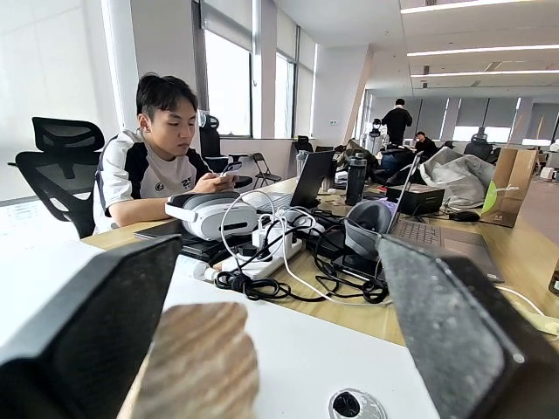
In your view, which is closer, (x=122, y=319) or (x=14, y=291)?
(x=122, y=319)

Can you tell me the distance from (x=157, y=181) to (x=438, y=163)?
1.375m

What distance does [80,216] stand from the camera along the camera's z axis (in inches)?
46.33

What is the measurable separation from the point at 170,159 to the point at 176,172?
62 millimetres

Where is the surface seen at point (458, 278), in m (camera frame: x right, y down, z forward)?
(0.043, 0.013, 0.063)

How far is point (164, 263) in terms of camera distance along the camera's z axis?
8.5cm

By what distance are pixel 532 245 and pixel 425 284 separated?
937 mm

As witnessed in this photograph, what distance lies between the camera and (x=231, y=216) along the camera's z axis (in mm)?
615

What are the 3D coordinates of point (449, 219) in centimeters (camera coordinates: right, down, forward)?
(62.2, -2.1, 97.4)

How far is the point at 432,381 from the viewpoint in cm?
7.0

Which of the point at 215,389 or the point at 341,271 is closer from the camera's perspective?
the point at 215,389

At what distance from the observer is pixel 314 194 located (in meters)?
1.131

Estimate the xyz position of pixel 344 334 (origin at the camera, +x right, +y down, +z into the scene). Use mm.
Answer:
(93, 157, 379)

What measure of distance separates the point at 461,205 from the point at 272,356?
45.71 inches

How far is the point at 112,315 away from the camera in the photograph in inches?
2.49

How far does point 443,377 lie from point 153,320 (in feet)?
0.263

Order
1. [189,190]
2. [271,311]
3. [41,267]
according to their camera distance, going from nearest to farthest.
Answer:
[271,311] → [41,267] → [189,190]

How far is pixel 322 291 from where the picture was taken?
49.1 cm

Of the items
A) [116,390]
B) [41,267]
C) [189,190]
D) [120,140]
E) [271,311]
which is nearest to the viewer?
[116,390]

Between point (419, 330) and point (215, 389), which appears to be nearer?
point (419, 330)

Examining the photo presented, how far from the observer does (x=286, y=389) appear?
0.970ft

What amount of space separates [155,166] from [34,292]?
0.667m

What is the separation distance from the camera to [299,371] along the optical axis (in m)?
0.319
